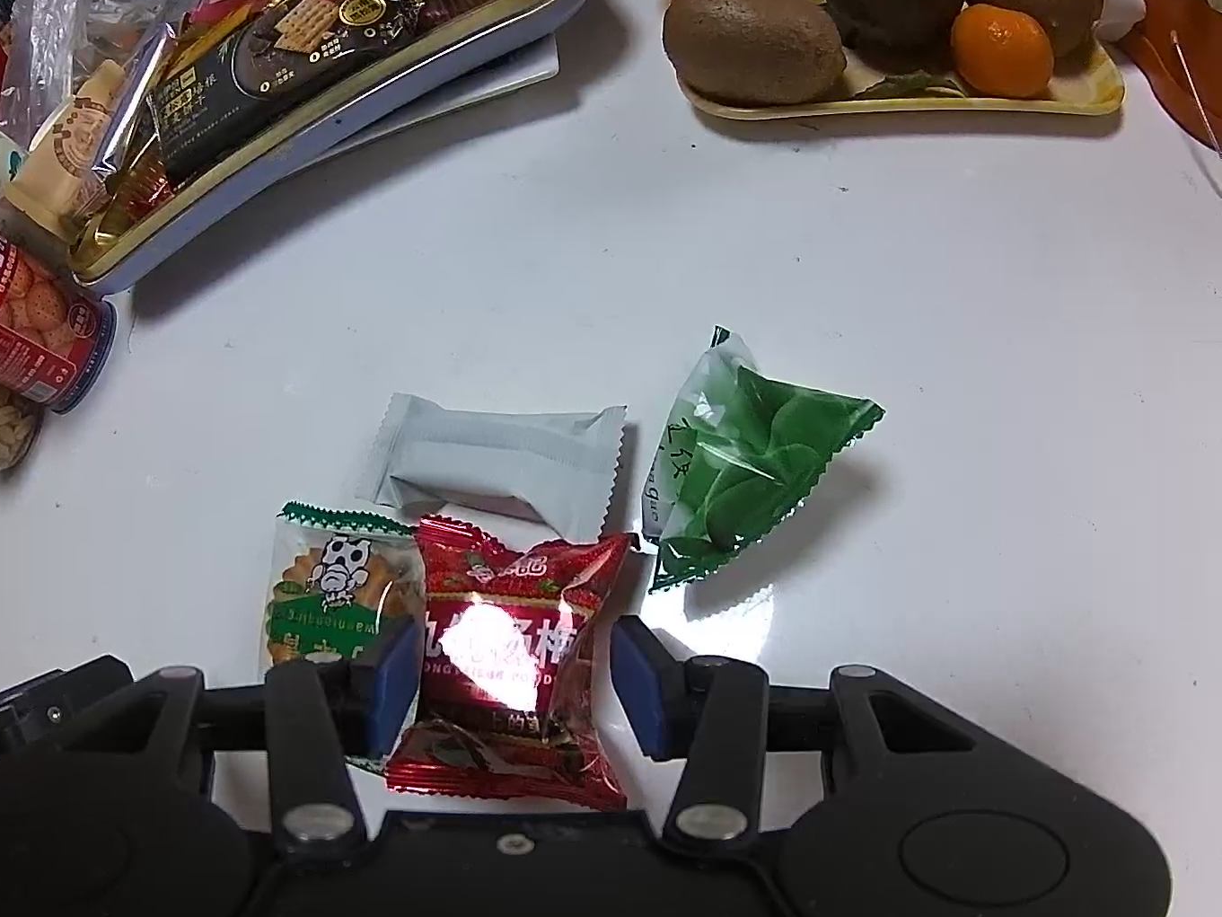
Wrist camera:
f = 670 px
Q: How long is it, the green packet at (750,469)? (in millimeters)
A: ~58 mm
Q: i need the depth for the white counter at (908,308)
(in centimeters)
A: ~17.3 cm
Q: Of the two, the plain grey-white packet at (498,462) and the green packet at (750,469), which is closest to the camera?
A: the green packet
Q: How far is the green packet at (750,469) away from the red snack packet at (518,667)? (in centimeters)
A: ~7.0 cm
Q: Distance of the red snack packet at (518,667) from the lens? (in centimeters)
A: ~15.0 cm
